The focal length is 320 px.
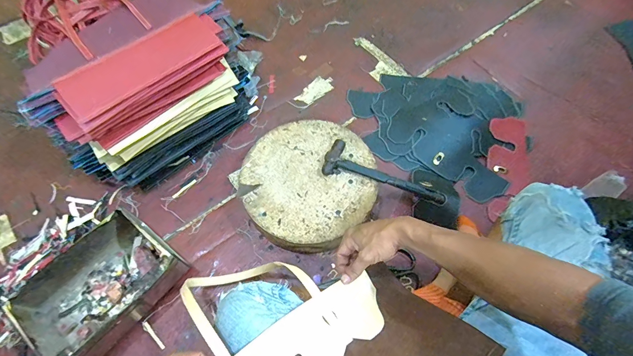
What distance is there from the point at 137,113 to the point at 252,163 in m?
0.253

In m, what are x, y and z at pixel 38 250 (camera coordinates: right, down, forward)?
(-0.592, 0.154, 0.692)

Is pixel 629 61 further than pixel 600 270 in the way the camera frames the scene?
Yes

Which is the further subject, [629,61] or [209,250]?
[629,61]

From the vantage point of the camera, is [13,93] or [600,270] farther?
[13,93]

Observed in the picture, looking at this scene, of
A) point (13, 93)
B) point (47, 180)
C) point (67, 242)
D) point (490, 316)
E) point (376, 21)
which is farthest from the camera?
point (376, 21)

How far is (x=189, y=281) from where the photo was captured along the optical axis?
23.67 inches

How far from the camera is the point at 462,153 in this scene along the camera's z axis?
0.813 metres

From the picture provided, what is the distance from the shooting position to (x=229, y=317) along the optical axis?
0.474 m

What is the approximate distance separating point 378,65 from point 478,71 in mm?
315

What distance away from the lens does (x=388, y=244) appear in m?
0.467

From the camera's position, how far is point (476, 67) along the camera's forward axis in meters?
1.025

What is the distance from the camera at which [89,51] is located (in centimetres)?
75.1

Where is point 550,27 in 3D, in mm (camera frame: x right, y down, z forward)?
(855, -549, 1186)

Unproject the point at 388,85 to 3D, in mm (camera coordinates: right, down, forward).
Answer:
(210, -269, 946)

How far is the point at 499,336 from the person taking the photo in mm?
428

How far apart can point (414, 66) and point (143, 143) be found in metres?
1.059

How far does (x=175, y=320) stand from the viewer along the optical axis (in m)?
0.637

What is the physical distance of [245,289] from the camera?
51.2cm

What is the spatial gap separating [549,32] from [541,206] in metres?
1.050

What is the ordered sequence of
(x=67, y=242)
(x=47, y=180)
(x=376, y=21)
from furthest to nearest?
(x=376, y=21), (x=47, y=180), (x=67, y=242)

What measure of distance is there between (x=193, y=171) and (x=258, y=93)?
0.284 m

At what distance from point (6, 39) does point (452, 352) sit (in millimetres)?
1555
